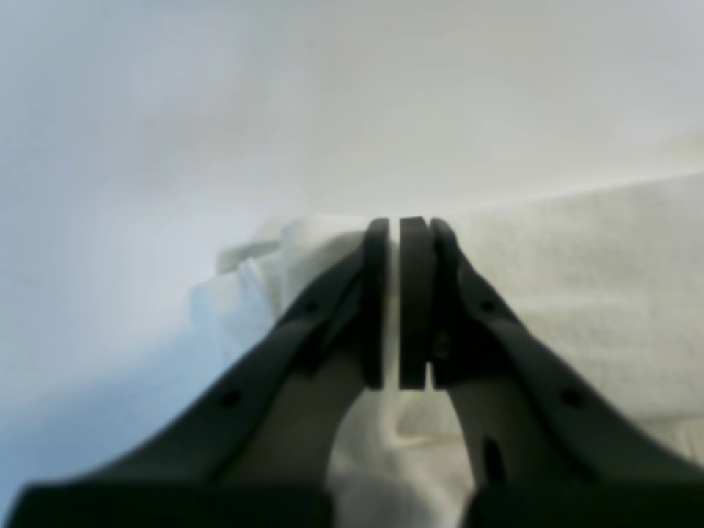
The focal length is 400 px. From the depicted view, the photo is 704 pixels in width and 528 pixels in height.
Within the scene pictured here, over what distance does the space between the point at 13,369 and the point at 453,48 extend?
188mm

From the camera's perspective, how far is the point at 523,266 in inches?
4.80

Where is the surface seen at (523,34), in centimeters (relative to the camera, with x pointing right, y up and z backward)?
(6.1, 8.1, -13.4)

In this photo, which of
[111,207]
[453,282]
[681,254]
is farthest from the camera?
[111,207]

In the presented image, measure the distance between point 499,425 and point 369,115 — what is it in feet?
0.358

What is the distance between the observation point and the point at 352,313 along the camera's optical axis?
0.086 m

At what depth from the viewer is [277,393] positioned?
6.5cm

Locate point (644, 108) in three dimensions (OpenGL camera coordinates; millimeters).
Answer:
(103, 55, -128)

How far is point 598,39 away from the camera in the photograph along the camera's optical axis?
13.1cm

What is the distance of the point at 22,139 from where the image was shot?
0.159 metres

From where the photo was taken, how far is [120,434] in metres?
0.142

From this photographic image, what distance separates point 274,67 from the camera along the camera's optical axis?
145 mm

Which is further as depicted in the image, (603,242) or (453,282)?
(603,242)

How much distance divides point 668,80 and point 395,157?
10.1 cm

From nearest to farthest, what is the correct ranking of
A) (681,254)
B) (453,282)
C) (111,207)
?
(453,282)
(681,254)
(111,207)

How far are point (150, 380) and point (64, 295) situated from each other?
43 mm

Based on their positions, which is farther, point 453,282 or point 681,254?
point 681,254

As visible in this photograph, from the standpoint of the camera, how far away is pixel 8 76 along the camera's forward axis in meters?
0.162

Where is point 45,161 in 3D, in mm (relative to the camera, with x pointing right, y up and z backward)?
(-108, 36, -157)

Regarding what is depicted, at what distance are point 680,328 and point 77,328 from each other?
0.201 meters

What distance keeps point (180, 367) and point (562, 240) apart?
0.134m

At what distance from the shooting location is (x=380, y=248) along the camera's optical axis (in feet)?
0.330
